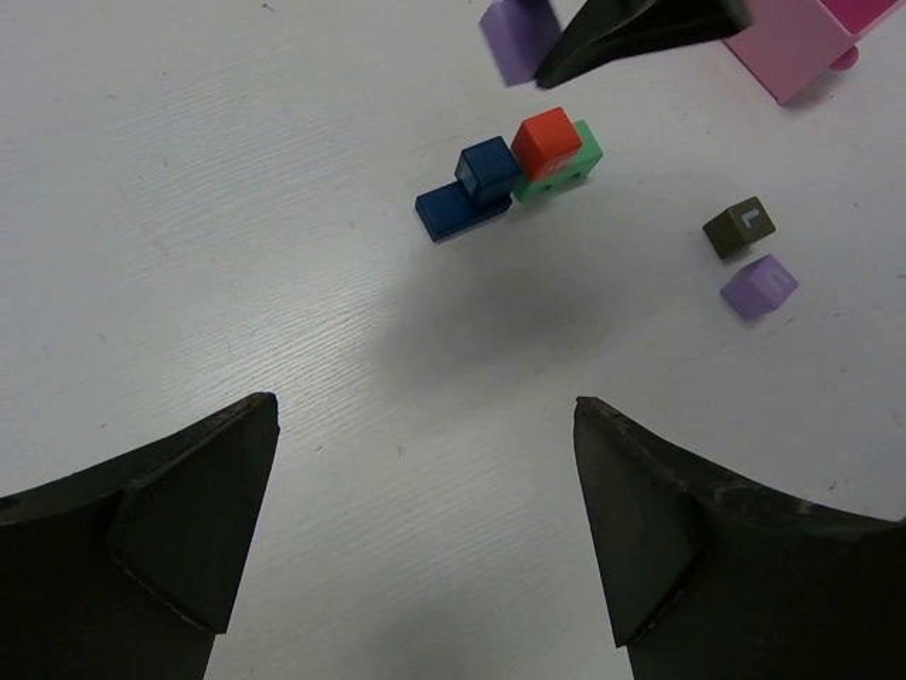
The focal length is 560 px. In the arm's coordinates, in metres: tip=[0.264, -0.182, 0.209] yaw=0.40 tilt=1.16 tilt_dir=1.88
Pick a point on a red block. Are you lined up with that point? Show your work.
Red block: at (547, 143)
Going straight down, the gripper lands at: (373, 457)
Gap right in the picture ≈ 0.094 m
Gap up in the picture ≈ 0.185 m
Picture right, in the arm's axes = (cos(yaw), sin(yaw)) = (cos(0.40), sin(0.40)) = (0.921, 0.389)
Picture up, in the arm's axes = (-sin(yaw), cos(yaw)) = (-0.389, 0.921)
Move = gap right × picture right + gap up × picture up = 0.094 × (0.921, 0.389) + 0.185 × (-0.389, 0.921) = (0.015, 0.207) m
New position = tip + move = (0.264, -0.182) + (0.015, 0.207) = (0.279, 0.025) m
Length of the move = √(0.015² + 0.207²) = 0.208 m
Lined up (within 0.02 m)? 0.208 ≥ 0.02, so no
